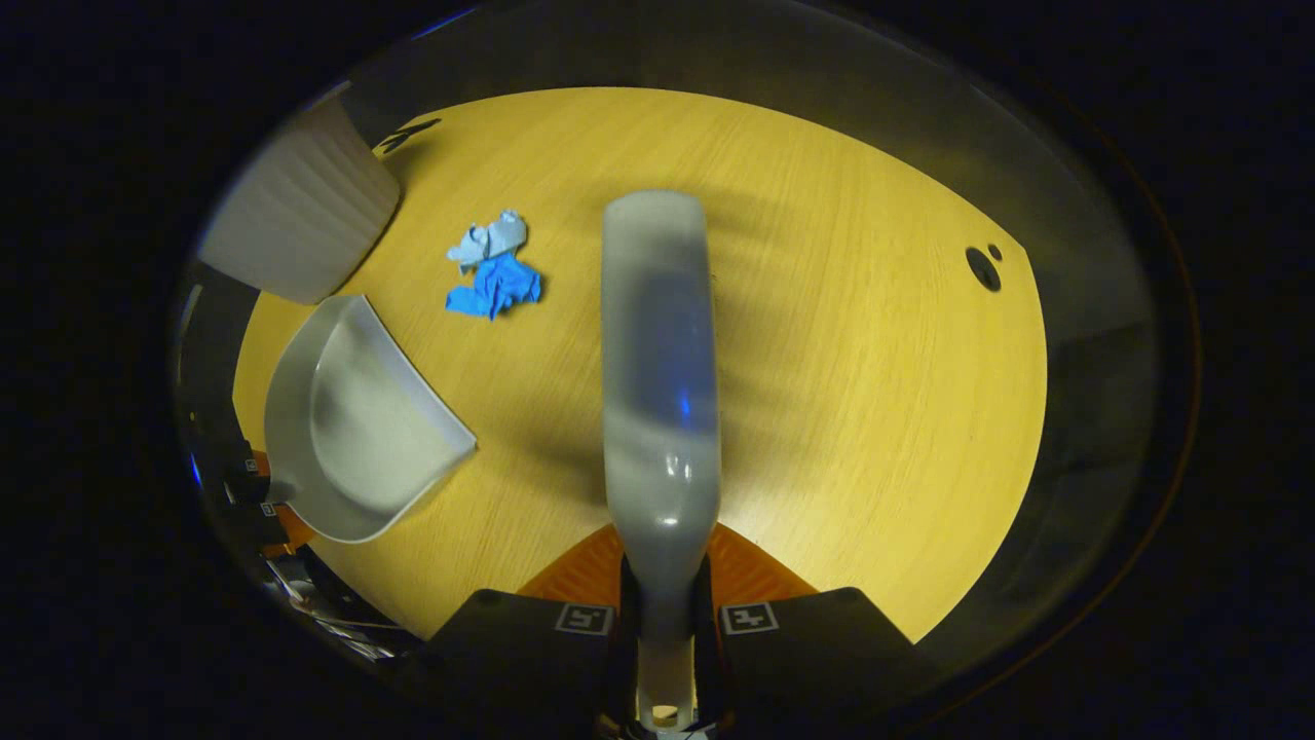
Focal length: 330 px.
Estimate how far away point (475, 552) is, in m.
0.16
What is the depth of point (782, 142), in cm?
21.2
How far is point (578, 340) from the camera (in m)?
0.18
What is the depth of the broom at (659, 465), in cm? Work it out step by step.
Physical span: about 3.5 cm
Edges: (606, 467), (721, 463)
Apparent span = sqrt((721 - 606)^2 + (467 - 463)^2) = 115 px
Distance from the camera = focal length * physical span / apparent span = 330 * 3.5 / 115 = 10.0 cm
